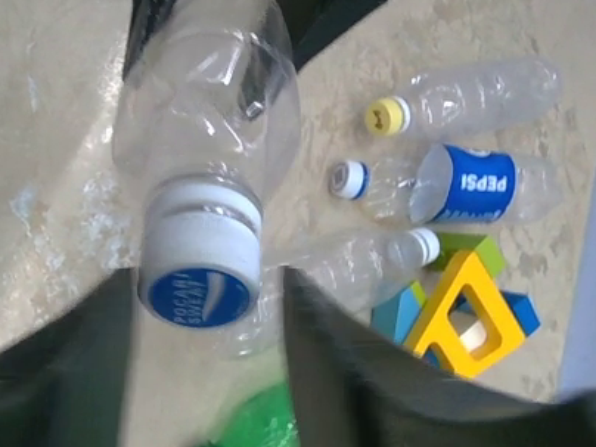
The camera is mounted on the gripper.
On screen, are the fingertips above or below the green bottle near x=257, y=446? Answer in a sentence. In the image, the fingertips are above the green bottle near x=257, y=446.
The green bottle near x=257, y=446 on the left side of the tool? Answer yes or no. no
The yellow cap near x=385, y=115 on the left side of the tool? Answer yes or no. no
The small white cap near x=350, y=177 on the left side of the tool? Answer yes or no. no
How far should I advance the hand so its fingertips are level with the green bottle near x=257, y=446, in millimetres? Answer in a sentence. The forward distance from the fingertips along the tool axis to the green bottle near x=257, y=446 is 44 mm.
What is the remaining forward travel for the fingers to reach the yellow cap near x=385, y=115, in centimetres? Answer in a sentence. In the gripper's forward direction, the gap from the tips to the yellow cap near x=385, y=115 measures 26.7 cm.
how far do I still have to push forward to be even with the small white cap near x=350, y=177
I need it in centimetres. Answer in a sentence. Looking down the gripper's axis, the fingertips are behind the small white cap near x=350, y=177 by 22.7 cm.
